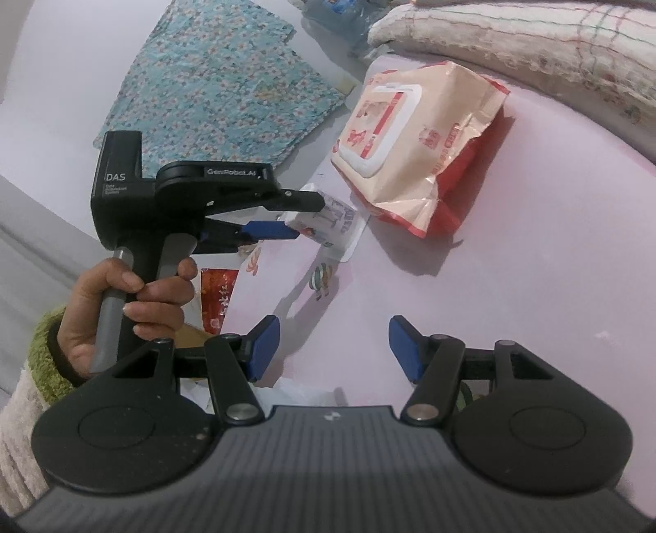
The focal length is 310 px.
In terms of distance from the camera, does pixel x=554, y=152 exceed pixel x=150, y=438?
Yes
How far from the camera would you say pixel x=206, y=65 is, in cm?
136.5 cm
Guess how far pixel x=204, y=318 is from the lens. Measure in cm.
151.8 cm
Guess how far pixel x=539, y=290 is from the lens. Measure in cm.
10.1 cm
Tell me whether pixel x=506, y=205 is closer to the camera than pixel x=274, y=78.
Yes
